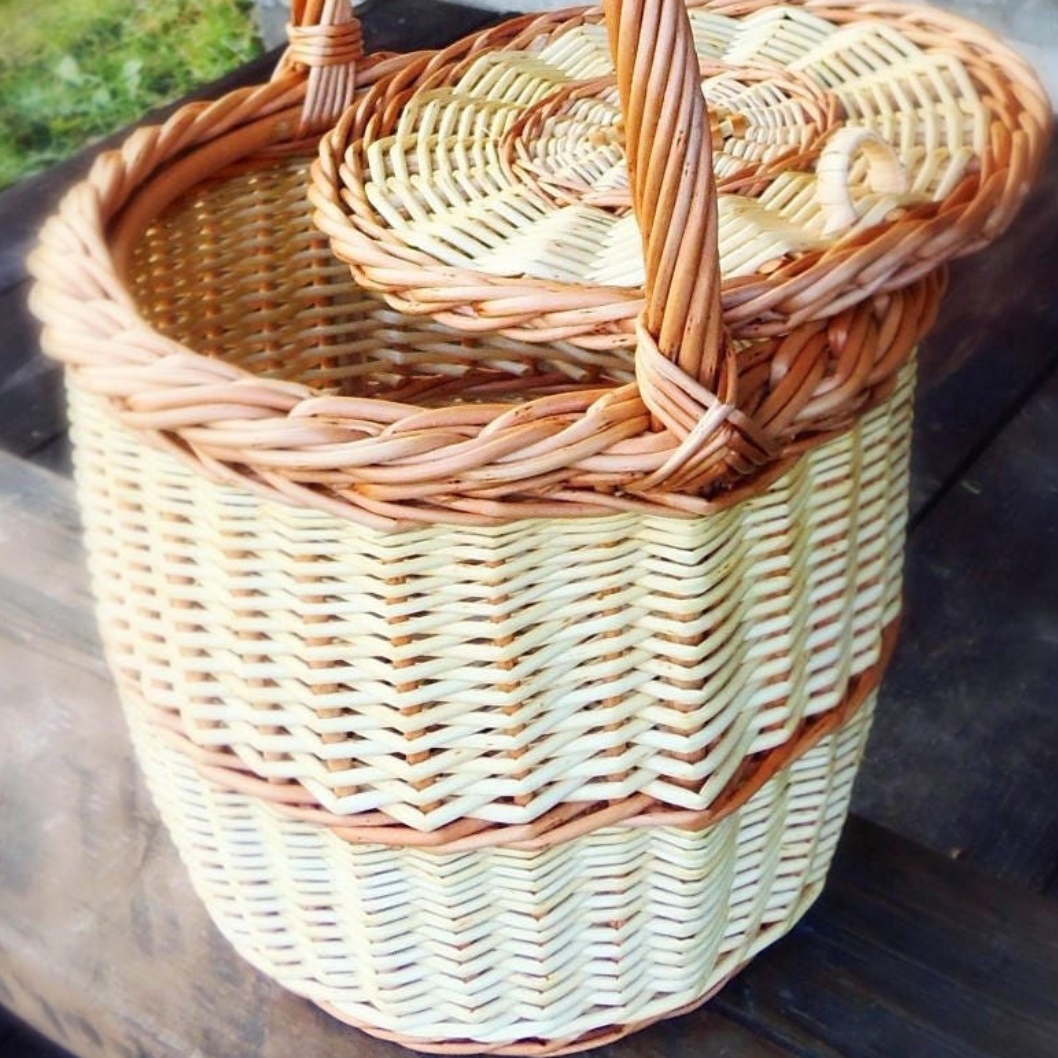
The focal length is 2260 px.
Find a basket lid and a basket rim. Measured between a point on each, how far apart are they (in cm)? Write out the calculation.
Basket lid: pixel (784, 139), depth ~ 74.8 cm
Basket rim: pixel (395, 431), depth ~ 61.0 cm
Difference across the image ~ 15.1 cm
Depth difference = 74.8 - 61.0 = 13.8 cm
Straight-line distance = sqrt(difference across the image**2 + depth difference**2) = sqrt(15.1**2 + 13.8**2) = 20.5 cm
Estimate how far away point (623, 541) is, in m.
0.64
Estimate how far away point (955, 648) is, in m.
1.04
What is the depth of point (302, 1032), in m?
0.79
